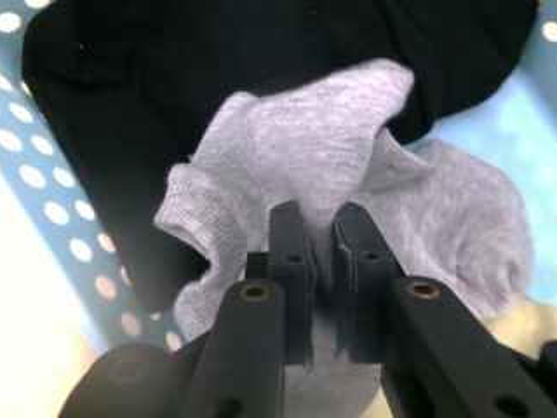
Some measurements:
the black sock at column 174, row 79 z-depth:
182 millimeters
depth reading for the pale yellow cloth at column 536, row 328:
169 millimeters
front-most of the spot at column 232, row 166, the spot at column 442, row 216:
the spot at column 232, row 166
farther one between the spot at column 543, row 241 and the spot at column 143, row 288:
the spot at column 543, row 241
distance the pale yellow cloth at column 536, row 328 to the spot at column 300, row 359:
145 millimeters
